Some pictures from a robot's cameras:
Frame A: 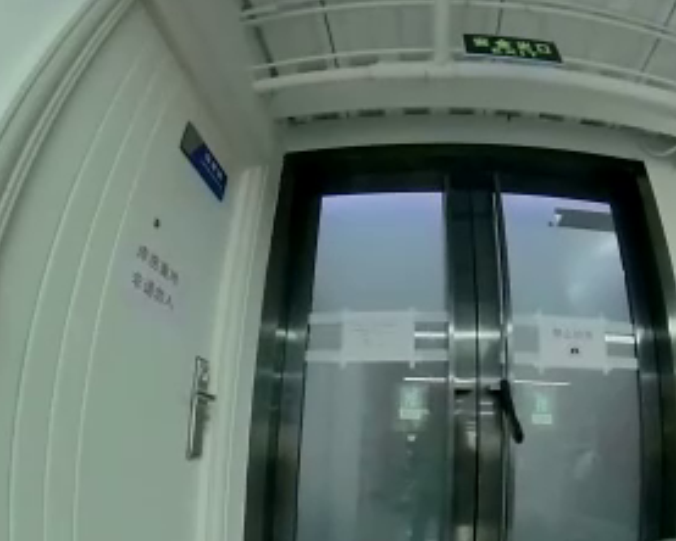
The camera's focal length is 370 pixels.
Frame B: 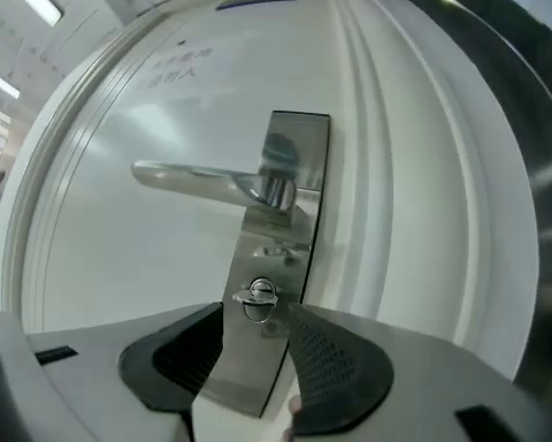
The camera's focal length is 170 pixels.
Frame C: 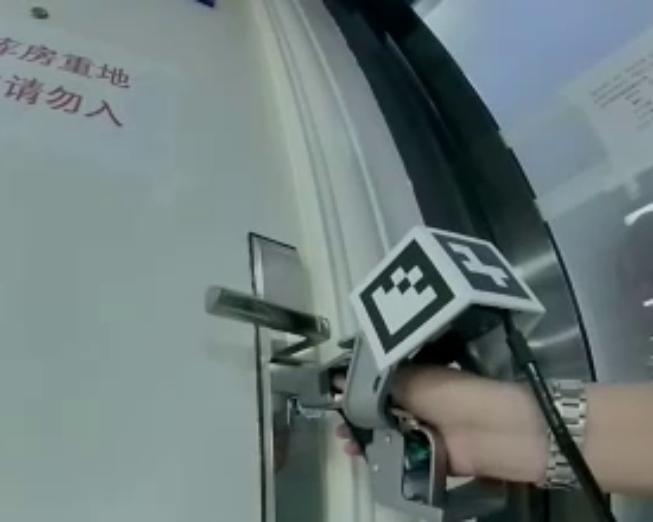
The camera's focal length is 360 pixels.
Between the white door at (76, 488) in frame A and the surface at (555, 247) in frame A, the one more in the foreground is the white door at (76, 488) in frame A.
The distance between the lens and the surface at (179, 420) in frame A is 1.00 m.
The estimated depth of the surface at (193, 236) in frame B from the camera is 0.16 m.
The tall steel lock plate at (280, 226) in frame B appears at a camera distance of 0.14 m.
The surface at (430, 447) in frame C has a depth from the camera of 0.20 m.
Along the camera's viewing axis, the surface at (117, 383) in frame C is 0.23 m out.
